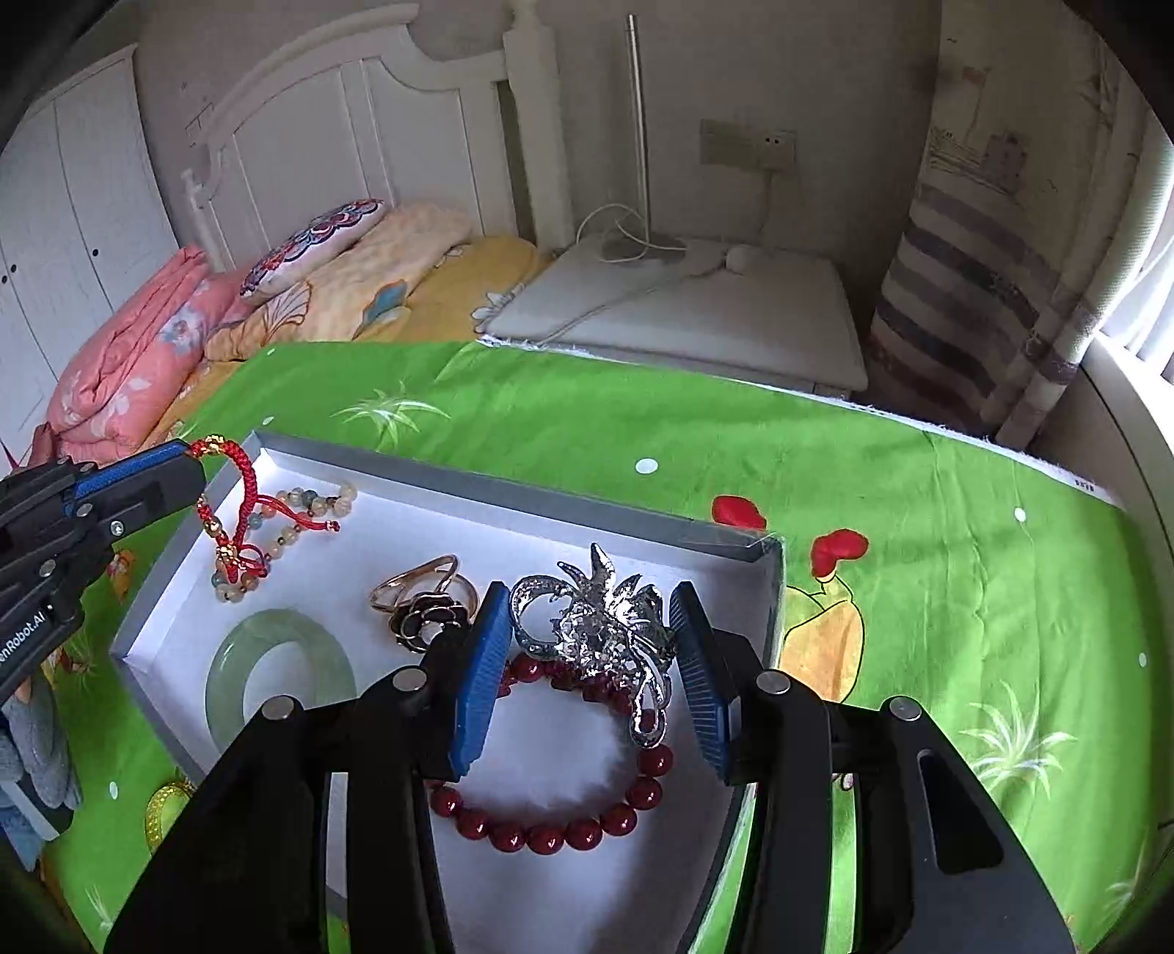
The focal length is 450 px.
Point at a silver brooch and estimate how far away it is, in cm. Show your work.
Position in the image: (613, 634)
Edges: (579, 673), (652, 584)
Size in the image = sqrt((652 - 579)^2 + (673 - 584)^2) = 115 px
True size: about 3.1 cm
Depth = focal length * true size / size in the image = 450 * 3.1 / 115 = 12.1 cm
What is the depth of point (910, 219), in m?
0.413
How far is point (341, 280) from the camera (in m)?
0.660
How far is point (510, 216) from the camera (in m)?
0.828
